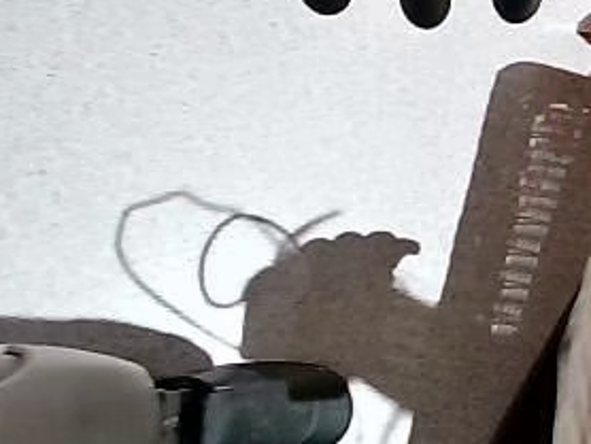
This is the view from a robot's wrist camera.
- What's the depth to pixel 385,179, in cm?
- I'd estimate 53.3 cm.
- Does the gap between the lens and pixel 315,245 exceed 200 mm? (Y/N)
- Y
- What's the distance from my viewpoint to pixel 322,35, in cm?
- The camera is 55.9 cm from pixel 322,35.
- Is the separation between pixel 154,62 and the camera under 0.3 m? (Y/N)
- N
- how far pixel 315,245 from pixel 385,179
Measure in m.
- Estimated: 0.078 m.
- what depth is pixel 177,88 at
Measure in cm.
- Estimated at 54.4 cm.
